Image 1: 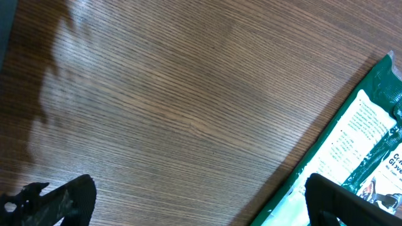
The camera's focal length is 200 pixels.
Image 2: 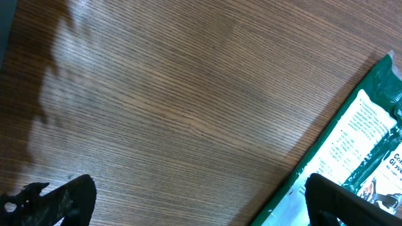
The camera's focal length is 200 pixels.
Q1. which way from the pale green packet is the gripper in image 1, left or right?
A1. left

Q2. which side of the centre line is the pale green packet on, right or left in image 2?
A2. right

